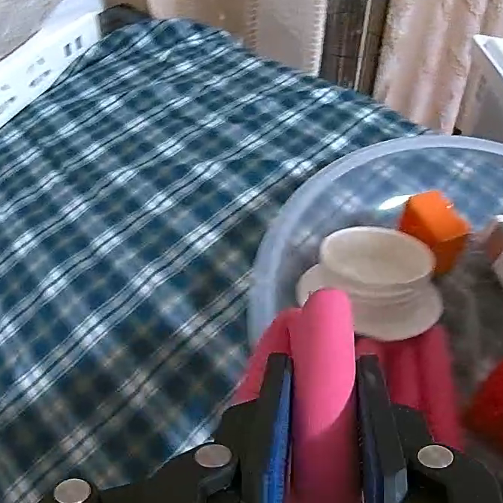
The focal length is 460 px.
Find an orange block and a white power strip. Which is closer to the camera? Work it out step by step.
Orange block: pixel (432, 223), depth: about 22.0 cm
White power strip: pixel (13, 91), depth: about 29.6 cm
Depths: 22.0 < 29.6
Closer: orange block
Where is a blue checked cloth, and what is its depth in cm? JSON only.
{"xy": [20, 264], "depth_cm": 22.0}
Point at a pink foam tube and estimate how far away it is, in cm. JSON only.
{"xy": [324, 414], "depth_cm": 9.8}
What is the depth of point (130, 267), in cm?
22.6
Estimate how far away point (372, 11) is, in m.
0.562
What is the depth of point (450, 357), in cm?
20.9
